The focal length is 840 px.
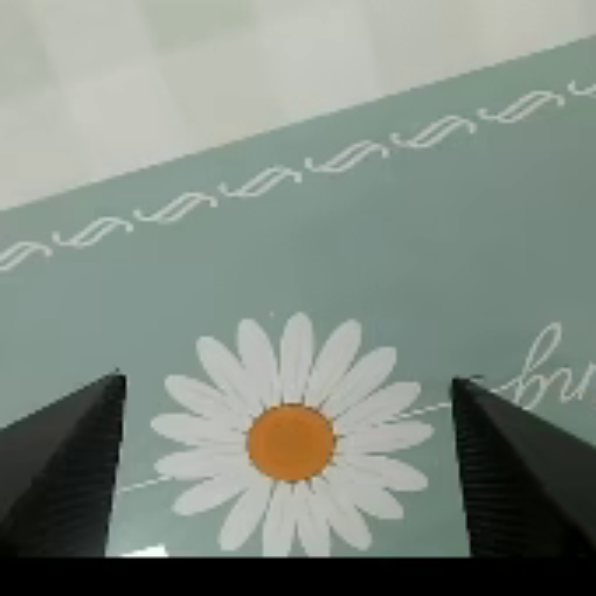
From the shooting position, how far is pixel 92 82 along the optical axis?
0.319 meters

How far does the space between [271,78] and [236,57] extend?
0.050 ft

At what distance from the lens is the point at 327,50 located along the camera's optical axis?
0.318 meters

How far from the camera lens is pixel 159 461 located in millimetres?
367

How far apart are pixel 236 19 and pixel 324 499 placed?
0.206 meters

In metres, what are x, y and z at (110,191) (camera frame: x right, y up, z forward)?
(-0.074, 0.042, 0.332)

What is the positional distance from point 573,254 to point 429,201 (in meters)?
0.063

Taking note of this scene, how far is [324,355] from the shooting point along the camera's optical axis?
353 mm

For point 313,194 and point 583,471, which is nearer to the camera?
point 583,471

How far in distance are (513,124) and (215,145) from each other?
0.116m

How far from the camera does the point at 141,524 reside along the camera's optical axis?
0.376 metres

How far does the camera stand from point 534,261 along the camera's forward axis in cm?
34.3

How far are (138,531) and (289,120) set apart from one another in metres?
0.192

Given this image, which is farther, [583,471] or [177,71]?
[177,71]

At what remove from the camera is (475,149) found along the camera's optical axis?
12.96 inches

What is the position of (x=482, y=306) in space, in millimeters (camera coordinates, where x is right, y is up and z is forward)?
(76, -4, 348)

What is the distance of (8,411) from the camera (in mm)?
359

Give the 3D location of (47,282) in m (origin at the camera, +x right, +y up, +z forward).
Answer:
(-0.102, 0.006, 0.342)

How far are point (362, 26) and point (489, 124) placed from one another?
6.2 cm

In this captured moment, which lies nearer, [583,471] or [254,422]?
[583,471]

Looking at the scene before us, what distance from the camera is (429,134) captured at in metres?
0.327
